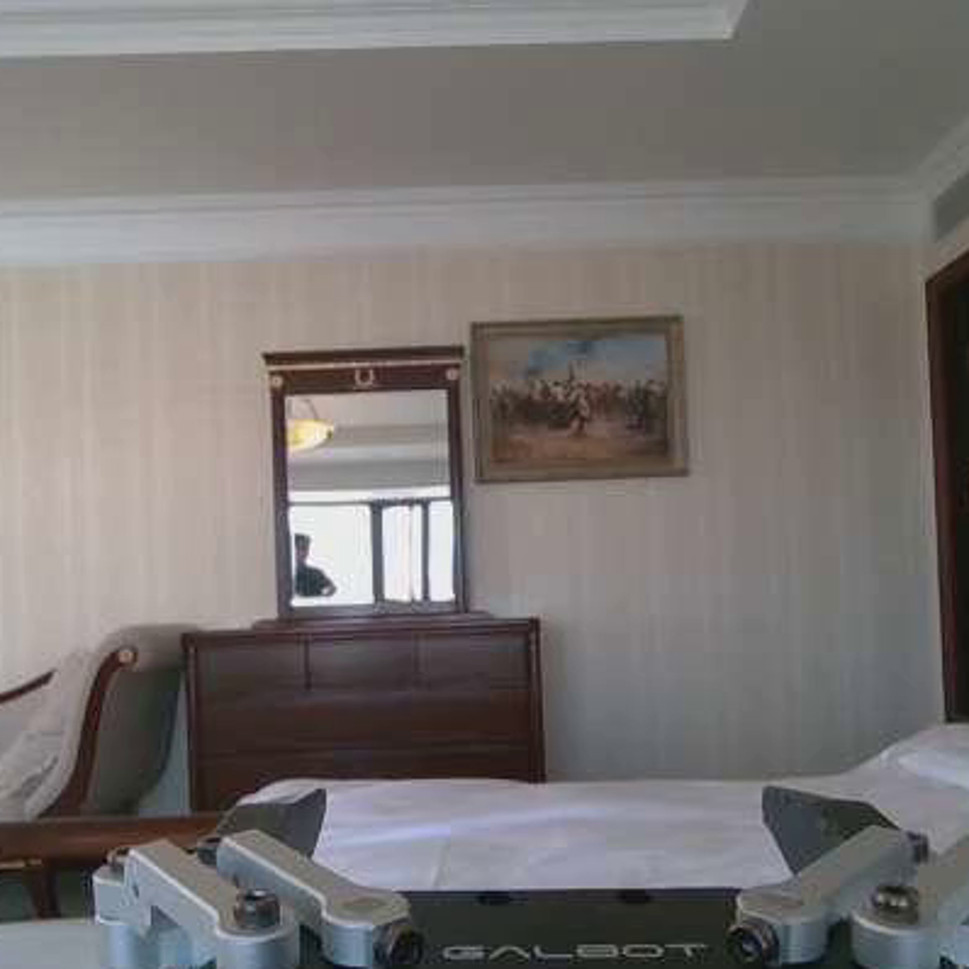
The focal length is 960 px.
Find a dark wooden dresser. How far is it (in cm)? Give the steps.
Location: (422, 695)
Edges: (188, 720), (540, 689)
Span in the image = sqrt((540 - 188)**2 + (720 - 689)**2) = 353 px
Physical span ~ 112.7 cm
Distance = focal length * physical span / span in the image = 960 * 112.7 / 353 = 306.5 cm
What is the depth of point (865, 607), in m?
3.61
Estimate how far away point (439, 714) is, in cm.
307.6
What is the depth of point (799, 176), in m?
3.56
